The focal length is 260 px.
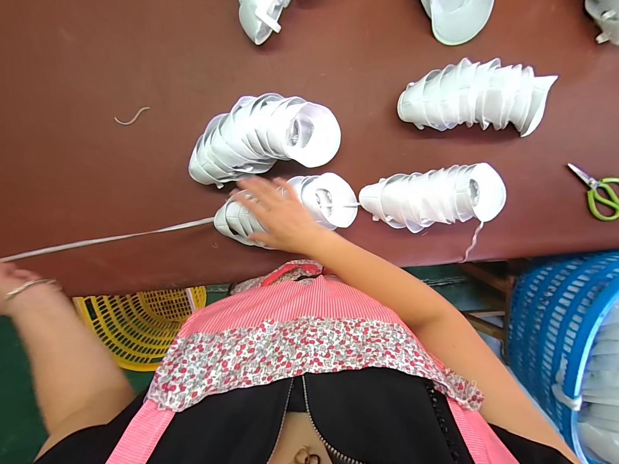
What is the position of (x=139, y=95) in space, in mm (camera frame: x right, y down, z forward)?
(-358, -288, 557)

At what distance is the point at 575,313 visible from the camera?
651 millimetres

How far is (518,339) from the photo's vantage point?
2.725 feet

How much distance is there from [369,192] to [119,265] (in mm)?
578

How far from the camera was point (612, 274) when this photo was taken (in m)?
0.62

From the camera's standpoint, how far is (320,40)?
57.0 centimetres

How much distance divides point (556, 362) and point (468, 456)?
76.8cm

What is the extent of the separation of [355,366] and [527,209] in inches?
28.26

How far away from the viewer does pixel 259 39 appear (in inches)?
21.30

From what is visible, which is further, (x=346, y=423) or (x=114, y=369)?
(x=114, y=369)

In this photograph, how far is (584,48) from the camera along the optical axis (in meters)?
0.60

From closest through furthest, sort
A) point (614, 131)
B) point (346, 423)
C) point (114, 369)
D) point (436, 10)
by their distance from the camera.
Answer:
point (346, 423), point (114, 369), point (436, 10), point (614, 131)

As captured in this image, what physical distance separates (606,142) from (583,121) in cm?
8.5

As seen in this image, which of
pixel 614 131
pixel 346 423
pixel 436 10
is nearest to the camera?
pixel 346 423

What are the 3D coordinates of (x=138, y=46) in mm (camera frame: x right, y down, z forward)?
(-339, -369, 524)

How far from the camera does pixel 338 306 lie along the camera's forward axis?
31.7 centimetres

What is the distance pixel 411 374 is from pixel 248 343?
0.461 ft

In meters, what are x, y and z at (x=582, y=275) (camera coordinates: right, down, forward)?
(0.717, 0.115, 0.694)

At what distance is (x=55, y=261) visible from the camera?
0.52m

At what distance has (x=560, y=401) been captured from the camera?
2.155 ft

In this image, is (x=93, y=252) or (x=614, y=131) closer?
(x=93, y=252)

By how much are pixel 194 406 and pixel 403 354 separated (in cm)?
16.8

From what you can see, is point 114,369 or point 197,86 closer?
point 114,369
